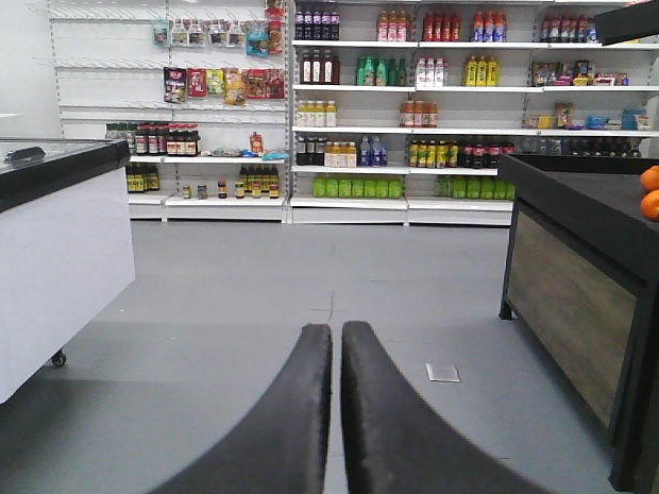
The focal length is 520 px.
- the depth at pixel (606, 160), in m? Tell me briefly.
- I'd say 2.22 metres.
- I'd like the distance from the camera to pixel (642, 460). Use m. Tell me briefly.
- Depth: 1.28 metres.
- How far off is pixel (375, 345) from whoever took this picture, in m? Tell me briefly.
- I'd estimate 0.10 metres.
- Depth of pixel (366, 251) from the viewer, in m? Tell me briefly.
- Maybe 3.36 metres.
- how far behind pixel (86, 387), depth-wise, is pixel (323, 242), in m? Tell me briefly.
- by 1.66 metres
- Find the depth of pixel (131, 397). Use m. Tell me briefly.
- Depth: 1.80 metres.
